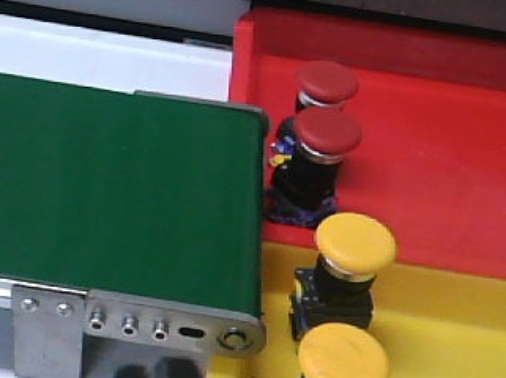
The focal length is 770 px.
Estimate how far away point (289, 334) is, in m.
0.42
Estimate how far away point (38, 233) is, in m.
0.36
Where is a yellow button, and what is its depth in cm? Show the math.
Position in the image: (342, 363)
Opposite edges: (300, 364), (388, 364)
Apparent span = 388 - 300 = 88 px
Physical span ≈ 3.6 cm
Depth = focal length * physical span / apparent span = 770 * 3.6 / 88 = 31.5 cm
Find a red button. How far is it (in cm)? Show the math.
Position in the image: (325, 81)
Opposite edges: (298, 81), (357, 81)
Apparent span = 357 - 298 = 59 px
Physical span ≈ 3.5 cm
Depth = focal length * physical span / apparent span = 770 * 3.5 / 59 = 45.7 cm
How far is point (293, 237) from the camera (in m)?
0.43
